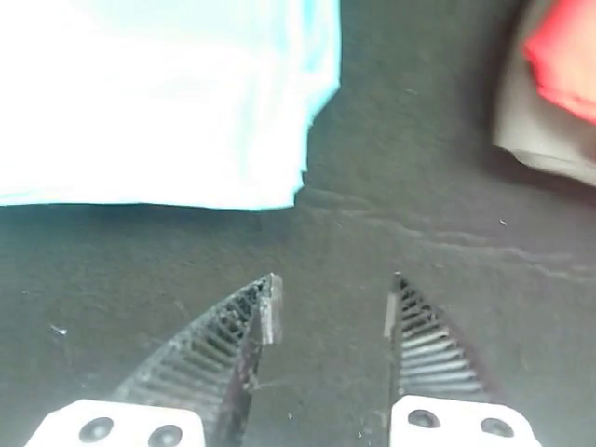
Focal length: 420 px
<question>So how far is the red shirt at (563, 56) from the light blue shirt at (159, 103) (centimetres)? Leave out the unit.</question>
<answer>17.3</answer>
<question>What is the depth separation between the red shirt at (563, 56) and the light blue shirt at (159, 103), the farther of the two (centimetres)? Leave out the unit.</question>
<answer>3.8</answer>
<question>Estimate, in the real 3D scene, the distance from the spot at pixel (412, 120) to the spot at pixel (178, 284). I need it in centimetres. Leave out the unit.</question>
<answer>14.9</answer>
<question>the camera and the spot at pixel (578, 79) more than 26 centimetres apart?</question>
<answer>No</answer>
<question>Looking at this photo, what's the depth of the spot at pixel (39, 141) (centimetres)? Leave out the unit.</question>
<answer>20.4</answer>
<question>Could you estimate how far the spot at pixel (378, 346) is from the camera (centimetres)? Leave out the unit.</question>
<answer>23.3</answer>
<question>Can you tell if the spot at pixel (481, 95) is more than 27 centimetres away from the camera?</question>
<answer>No</answer>
